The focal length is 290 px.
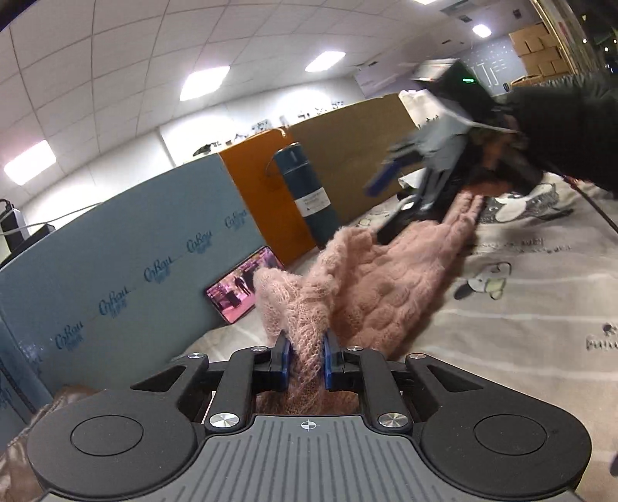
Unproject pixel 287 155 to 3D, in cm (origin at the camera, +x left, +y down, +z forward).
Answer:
(4.5, -21.7, 54.0)

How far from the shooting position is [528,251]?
211 millimetres

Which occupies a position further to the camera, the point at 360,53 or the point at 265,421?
the point at 360,53

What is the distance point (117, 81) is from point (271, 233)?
2776mm

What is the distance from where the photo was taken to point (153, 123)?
331.1 cm

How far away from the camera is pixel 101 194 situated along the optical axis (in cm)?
308.6

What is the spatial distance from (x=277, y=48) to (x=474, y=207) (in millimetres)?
3981

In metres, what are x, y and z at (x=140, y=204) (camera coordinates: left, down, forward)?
(0.269, -0.097, 0.390)

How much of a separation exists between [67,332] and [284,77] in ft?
16.902

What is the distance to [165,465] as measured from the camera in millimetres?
42

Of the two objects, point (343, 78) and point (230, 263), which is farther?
point (343, 78)

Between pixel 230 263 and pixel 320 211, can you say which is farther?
pixel 320 211

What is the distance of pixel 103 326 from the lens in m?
0.326

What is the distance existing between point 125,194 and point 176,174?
98 mm

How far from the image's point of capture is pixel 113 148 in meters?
3.156

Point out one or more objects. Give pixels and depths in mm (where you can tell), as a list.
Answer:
- dark blue bottle (309,197): 567 mm
- pink knitted sweater (379,278)
- printed bed sheet (532,309): 153 mm
- lit phone (243,290): 478 mm
- orange box (267,192): 581 mm
- blue-grey board (128,263): 367 mm

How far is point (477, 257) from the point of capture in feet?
0.813

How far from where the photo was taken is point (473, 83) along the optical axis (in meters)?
0.181
